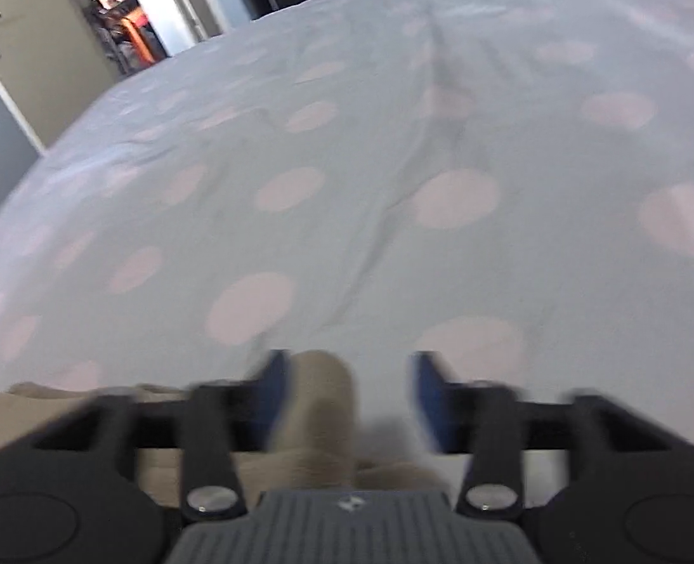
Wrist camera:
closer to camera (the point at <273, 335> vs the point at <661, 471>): The point at <661, 471>.
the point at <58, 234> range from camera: 63 cm.
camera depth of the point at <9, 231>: 78 cm.
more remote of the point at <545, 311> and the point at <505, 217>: The point at <505, 217>.
